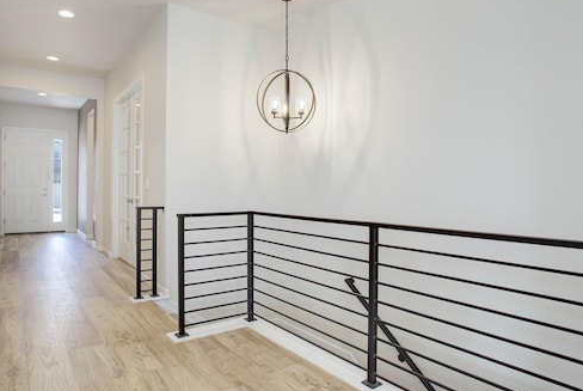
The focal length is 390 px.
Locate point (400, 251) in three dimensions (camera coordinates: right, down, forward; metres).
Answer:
(0.85, 0.43, 3.09)

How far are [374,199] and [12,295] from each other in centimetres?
338

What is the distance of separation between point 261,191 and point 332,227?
94 centimetres

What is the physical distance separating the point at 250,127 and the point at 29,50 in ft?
10.2

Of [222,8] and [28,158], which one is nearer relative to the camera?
[222,8]

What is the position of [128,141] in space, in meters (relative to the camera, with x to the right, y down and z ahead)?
(-2.17, -0.72, 4.98)

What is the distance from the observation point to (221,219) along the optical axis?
12.7 ft

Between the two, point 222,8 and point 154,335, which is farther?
point 222,8

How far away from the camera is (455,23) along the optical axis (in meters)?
2.73

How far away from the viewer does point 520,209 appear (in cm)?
241

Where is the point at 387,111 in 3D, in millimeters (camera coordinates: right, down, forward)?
(776, -685, 3183)

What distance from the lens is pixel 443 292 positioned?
280cm

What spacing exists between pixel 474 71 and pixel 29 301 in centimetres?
398

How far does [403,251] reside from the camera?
3.06 meters

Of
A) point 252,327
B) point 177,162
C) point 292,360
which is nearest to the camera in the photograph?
point 292,360

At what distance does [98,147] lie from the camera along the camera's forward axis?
19.0 feet

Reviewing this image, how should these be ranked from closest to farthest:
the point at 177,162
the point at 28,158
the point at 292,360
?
the point at 292,360, the point at 177,162, the point at 28,158

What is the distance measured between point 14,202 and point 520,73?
8519mm

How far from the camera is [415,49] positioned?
2.98m

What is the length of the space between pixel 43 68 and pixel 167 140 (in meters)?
3.32

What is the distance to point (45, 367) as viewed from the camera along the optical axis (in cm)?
216

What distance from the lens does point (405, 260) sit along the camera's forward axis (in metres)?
3.04

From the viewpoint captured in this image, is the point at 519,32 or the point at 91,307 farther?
the point at 91,307
